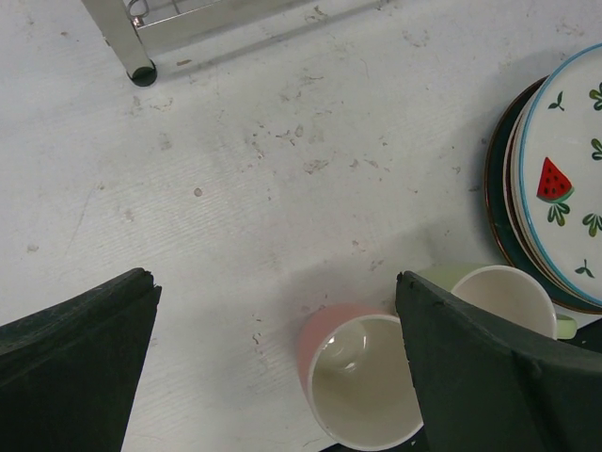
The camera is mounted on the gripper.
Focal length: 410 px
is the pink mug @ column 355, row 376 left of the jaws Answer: no
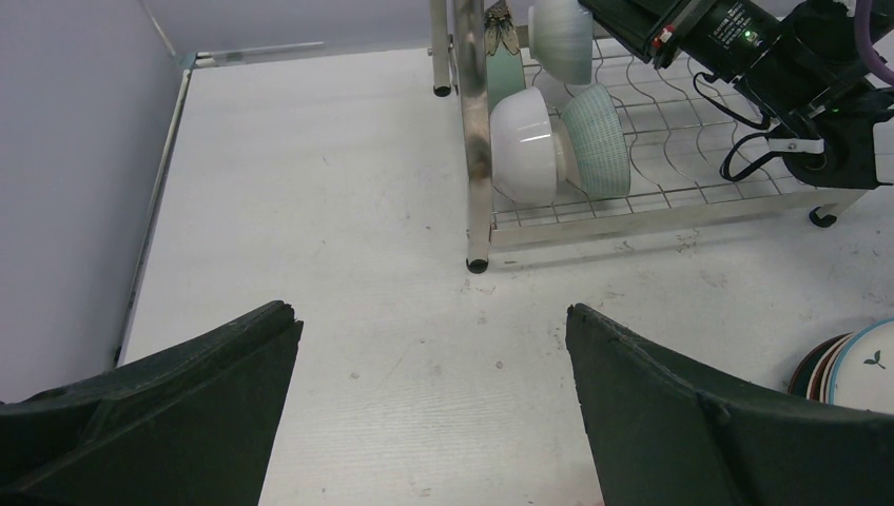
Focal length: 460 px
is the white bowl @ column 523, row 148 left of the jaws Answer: no
